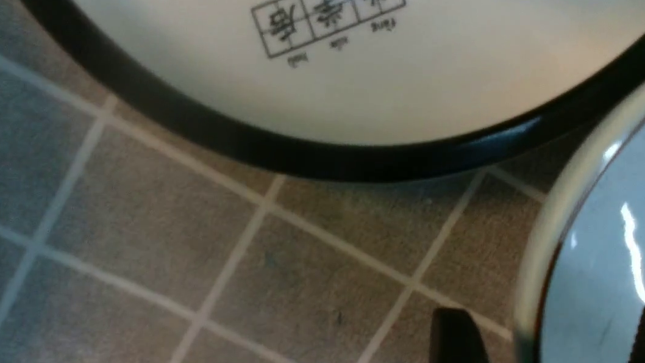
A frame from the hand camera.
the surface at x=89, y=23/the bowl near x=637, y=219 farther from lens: the bowl near x=637, y=219
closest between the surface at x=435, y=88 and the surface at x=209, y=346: the surface at x=435, y=88
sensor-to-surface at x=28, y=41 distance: 6in
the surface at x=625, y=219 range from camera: 6in
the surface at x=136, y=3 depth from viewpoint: 5in
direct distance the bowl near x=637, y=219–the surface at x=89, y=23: 6in
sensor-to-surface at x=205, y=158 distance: 6in
